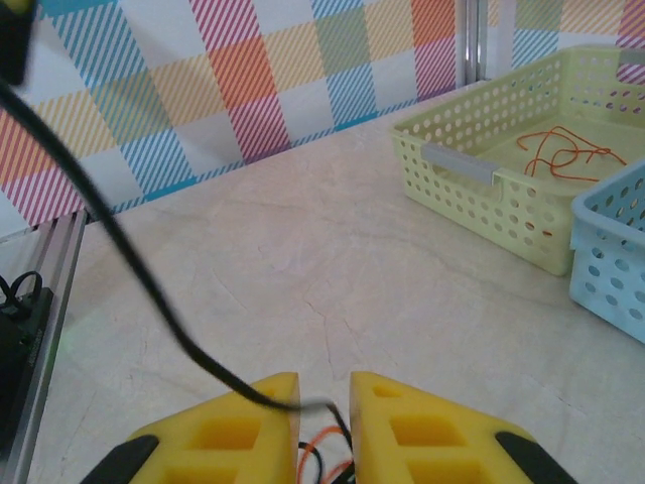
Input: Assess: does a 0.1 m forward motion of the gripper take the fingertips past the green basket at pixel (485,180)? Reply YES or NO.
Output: NO
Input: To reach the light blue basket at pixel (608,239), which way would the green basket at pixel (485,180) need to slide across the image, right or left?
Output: right
